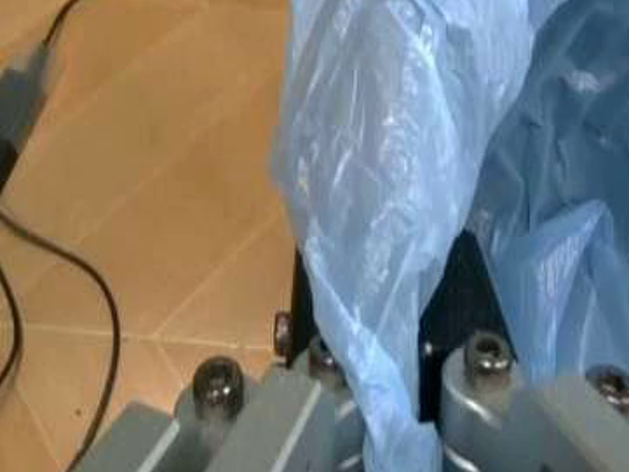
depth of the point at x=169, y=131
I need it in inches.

30.4 inches

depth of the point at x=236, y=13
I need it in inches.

33.2 inches

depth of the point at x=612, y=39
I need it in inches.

7.2 inches

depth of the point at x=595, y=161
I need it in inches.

8.6 inches

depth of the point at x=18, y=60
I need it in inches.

31.7 inches

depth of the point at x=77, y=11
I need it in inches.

33.0 inches

